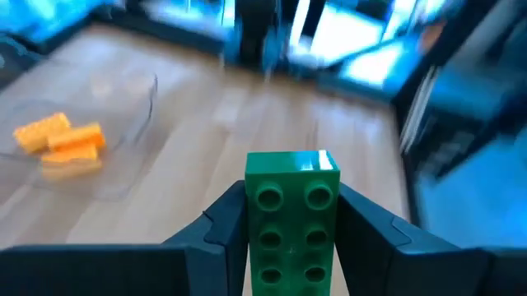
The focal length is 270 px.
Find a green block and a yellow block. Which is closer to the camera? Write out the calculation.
Green block: pixel (291, 178), depth ≈ 8.9 cm
Yellow block: pixel (31, 134), depth ≈ 37.7 cm
Compare the depths: 8.9 < 37.7
Closer: green block
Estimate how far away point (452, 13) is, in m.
0.45
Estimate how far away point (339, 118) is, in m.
0.54
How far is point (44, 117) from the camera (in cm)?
42.0
